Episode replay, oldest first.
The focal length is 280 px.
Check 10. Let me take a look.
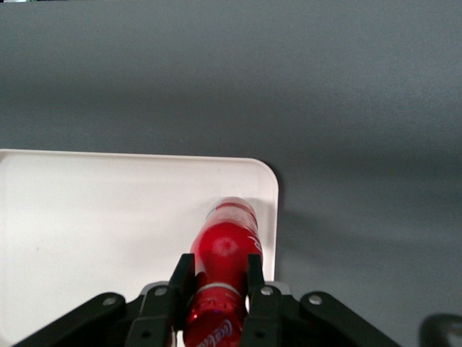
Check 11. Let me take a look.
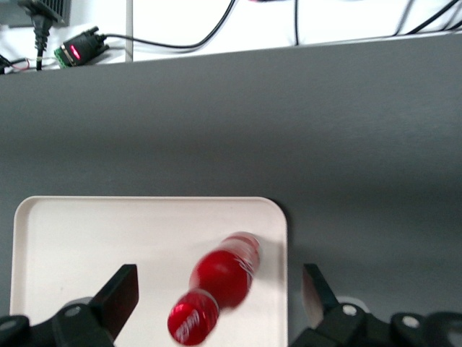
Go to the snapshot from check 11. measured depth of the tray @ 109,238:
37.9 cm
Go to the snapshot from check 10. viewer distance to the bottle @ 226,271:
14.9 cm
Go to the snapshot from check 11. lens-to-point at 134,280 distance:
13.7 cm
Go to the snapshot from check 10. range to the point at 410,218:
30.8 cm
